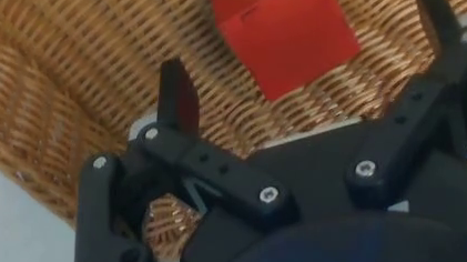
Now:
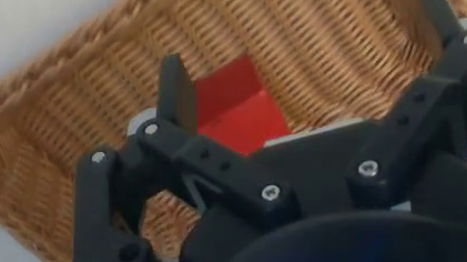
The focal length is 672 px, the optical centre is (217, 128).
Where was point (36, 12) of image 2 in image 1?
out of view
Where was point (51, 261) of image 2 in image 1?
[41, 194]
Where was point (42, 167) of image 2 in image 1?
[30, 77]
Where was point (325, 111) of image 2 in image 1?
[395, 10]
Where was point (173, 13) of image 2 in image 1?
out of view
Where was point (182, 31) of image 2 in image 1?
out of view
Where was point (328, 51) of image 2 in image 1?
out of view
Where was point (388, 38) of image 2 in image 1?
out of view
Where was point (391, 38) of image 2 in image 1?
out of view
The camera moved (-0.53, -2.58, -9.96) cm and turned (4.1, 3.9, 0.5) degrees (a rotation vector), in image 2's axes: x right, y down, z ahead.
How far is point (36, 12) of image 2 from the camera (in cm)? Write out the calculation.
Match in image 1: out of view, so can't triangulate
Depth by eye ≈ 41.0 cm
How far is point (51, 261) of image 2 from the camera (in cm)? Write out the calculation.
Match in image 1: (41, 194)
Lens distortion: small
With the camera's turn undone = (41, 194) rotated by (-4.1, -3.9, -0.5) degrees = (-10, 247)
Disparity in x = -10 - 51 = -61 px
Pixels from centre = -10 - 217 = -227 px
Depth = (focal length × move right - pixels from centre × move ahead) / disparity = (672 × (-0.53) - (-227) × (-9.96)) / (-61) = (-356.16 - 2260.92) / (-61) = -2617.08 / (-61) = 42.9 cm
